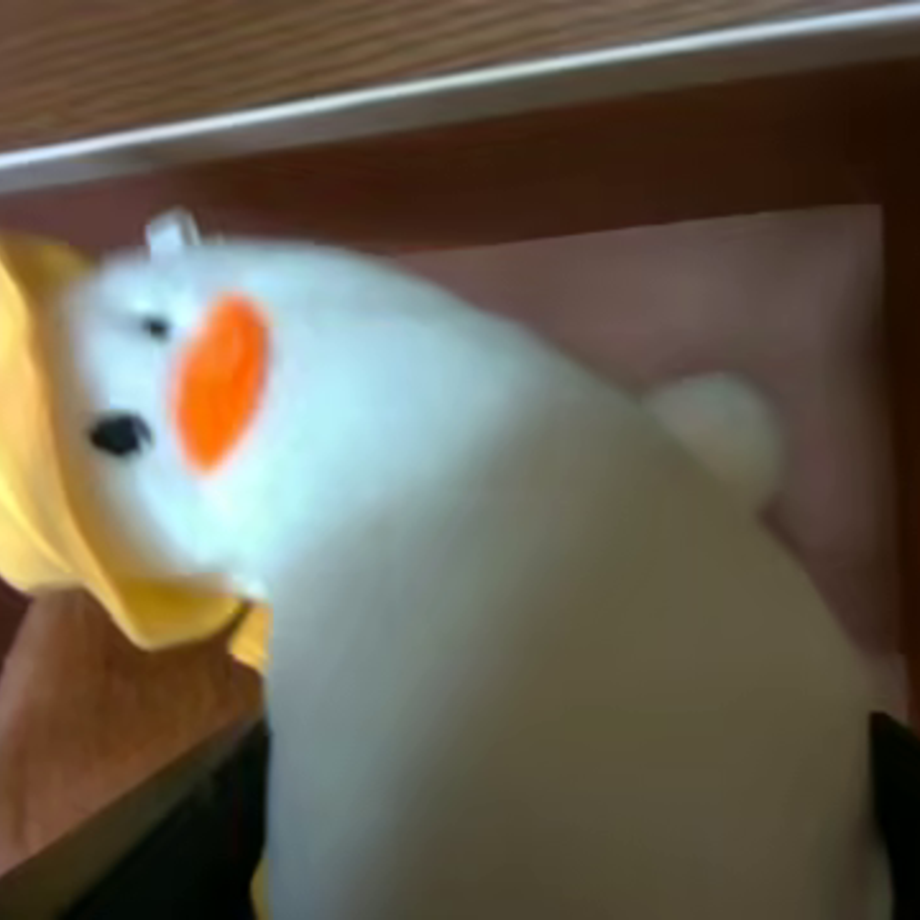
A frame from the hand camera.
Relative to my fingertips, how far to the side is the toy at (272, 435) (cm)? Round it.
Left by 3 cm
